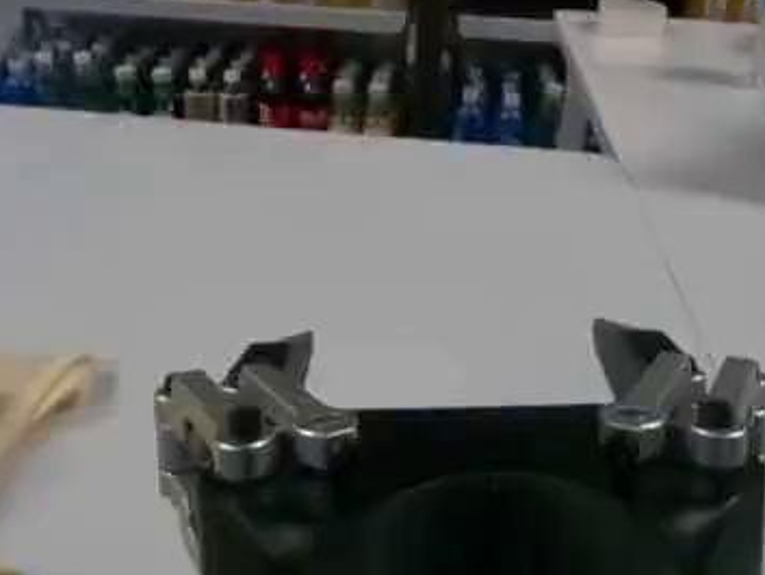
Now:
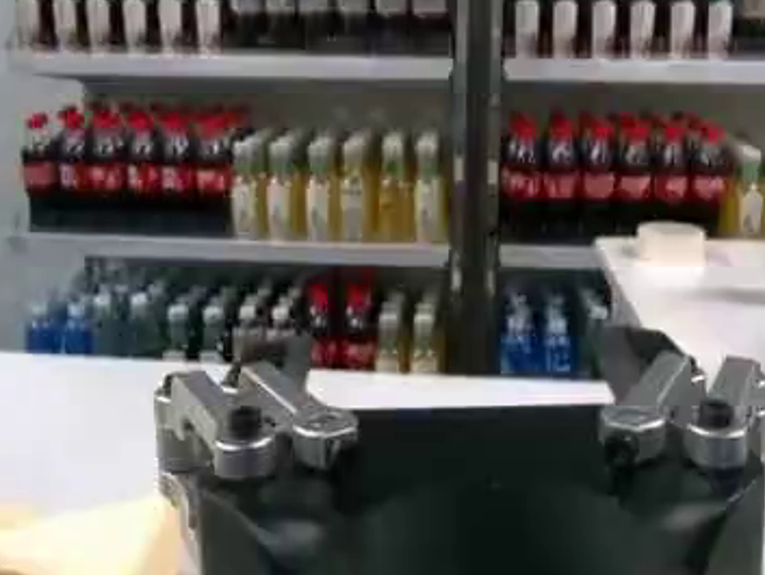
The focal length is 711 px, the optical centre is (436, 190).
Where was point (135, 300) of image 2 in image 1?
[79, 58]
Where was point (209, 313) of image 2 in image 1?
[158, 74]
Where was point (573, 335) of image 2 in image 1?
[526, 111]
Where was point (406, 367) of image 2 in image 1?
[359, 132]
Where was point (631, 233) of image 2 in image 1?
[593, 8]
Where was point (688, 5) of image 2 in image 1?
out of view
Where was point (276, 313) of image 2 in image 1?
[227, 76]
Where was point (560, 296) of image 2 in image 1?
[516, 71]
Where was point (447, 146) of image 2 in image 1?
out of view
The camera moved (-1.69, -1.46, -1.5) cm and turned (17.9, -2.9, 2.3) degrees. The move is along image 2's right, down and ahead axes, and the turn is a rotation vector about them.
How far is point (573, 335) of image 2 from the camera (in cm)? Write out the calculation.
Match in image 1: (526, 111)
Lens distortion: small
Without the rotation = (526, 111) rotated by (-17.9, 2.9, -2.3) degrees = (566, 331)
Parallax in x = 566 − 573 = -7 px, too small to triangulate
Estimated depth ≈ 140.0 cm
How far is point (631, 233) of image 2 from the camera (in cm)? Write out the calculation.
Match in image 1: (593, 8)
Lens distortion: small
Without the rotation = (593, 8) rotated by (-17.9, 2.9, -2.3) degrees = (623, 226)
Parallax in x = 623 − 631 = -8 px, too small to triangulate
Estimated depth ≈ 137.5 cm
